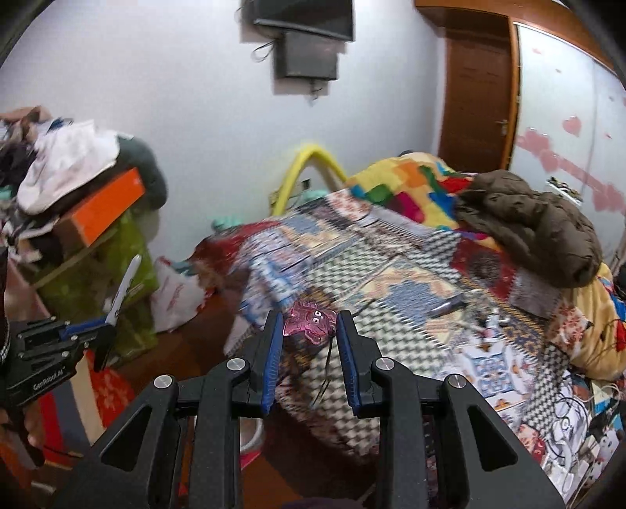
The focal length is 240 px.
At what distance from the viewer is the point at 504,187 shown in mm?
580

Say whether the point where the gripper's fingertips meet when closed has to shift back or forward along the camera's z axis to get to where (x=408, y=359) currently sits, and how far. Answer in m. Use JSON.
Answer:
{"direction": "forward", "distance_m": 0.231}

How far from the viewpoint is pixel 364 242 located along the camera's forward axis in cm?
63.0

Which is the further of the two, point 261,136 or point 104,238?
point 261,136

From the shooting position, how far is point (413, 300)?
18.46 inches

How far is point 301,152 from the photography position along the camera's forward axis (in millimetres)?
1368

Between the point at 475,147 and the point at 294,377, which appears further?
the point at 475,147

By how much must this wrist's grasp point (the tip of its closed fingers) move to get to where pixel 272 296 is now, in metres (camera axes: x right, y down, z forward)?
(-0.067, 0.040, 0.350)

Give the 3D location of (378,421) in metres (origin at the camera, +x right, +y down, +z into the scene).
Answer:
(0.126, 0.279, 0.332)

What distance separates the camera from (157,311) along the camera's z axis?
2.949 feet

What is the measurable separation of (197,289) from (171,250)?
33.4 centimetres

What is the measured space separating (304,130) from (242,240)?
3.447ft

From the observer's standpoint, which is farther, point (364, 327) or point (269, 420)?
point (269, 420)

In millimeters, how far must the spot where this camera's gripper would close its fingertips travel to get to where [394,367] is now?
65

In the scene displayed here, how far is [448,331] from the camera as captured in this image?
0.395 metres

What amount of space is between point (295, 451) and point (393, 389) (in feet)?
2.513

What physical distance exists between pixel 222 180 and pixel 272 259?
0.834 m

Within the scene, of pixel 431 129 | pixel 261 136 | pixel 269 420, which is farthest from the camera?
pixel 431 129

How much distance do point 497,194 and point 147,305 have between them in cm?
140.2

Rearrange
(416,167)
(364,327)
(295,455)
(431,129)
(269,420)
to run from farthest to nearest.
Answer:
(431,129)
(416,167)
(269,420)
(295,455)
(364,327)

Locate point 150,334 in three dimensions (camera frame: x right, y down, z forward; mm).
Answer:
(-665, 324, 849)

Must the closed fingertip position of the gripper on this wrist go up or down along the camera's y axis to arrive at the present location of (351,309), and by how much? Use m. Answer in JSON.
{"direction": "down", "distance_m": 0.062}

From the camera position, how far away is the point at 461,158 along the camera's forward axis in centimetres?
224.7

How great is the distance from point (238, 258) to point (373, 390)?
1.721 ft

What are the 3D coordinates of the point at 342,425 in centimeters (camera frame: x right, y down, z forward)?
(6.7, 29.9, 35.7)

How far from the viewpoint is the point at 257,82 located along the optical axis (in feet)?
3.208

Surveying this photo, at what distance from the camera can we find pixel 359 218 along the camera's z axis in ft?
2.773
